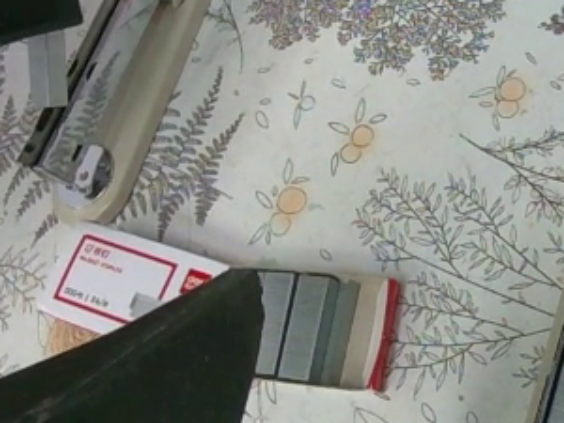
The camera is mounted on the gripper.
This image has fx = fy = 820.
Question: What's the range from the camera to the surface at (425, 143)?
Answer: 0.298 meters.

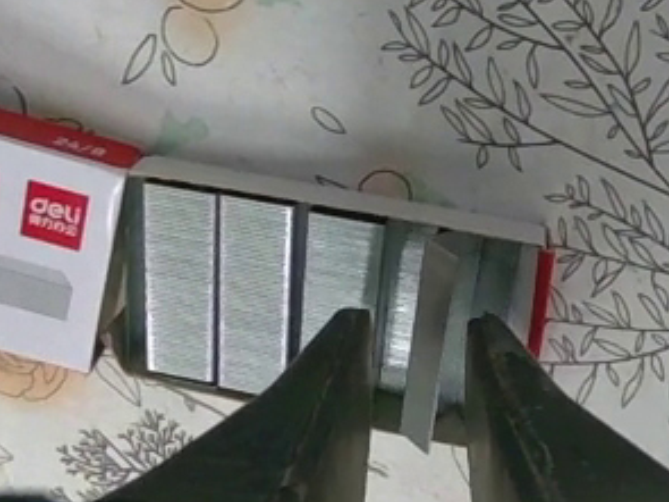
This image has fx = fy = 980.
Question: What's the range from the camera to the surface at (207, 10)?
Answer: 0.152 meters.

